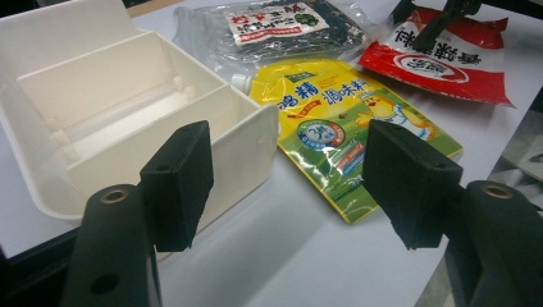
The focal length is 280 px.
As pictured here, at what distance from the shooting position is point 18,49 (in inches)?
9.41

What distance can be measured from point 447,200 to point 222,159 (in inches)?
4.31

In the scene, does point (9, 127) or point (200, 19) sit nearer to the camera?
point (9, 127)

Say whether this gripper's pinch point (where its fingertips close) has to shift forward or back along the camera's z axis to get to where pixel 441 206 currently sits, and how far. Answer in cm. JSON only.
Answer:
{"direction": "back", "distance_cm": 2.8}

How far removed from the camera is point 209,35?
0.342 meters

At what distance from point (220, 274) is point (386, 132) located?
0.144 metres

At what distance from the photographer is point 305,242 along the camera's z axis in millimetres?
200

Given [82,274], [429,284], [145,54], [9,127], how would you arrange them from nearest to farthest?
1. [82,274]
2. [9,127]
3. [429,284]
4. [145,54]

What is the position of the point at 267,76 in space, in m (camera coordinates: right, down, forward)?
(-0.005, -0.085, 0.305)

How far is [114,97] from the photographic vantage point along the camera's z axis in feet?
0.939

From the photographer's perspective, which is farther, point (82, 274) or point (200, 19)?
point (200, 19)

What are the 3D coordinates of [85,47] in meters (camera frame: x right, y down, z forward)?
(-0.183, -0.104, 0.270)

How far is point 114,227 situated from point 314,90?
24.8 cm

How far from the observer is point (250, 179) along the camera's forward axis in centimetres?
20.3

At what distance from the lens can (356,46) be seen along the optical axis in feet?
1.139

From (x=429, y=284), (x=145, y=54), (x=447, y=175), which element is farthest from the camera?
(x=145, y=54)

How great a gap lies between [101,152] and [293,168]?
0.145 meters

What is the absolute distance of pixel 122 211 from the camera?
0.068m

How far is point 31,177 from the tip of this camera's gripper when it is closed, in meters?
0.117

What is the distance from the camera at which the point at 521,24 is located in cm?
43.1

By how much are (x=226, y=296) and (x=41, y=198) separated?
115 millimetres

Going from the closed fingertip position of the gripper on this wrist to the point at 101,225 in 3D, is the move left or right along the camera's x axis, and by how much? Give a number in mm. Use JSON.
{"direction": "left", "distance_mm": 44}

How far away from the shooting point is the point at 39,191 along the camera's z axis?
12.3 cm

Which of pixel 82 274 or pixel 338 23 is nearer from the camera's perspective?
pixel 82 274

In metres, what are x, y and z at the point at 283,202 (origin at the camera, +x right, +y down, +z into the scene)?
(0.010, 0.039, 0.221)

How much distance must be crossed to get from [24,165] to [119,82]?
0.572 ft

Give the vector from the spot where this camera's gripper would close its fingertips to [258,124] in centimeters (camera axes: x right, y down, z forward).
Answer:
(-1.2, -1.2, 5.3)
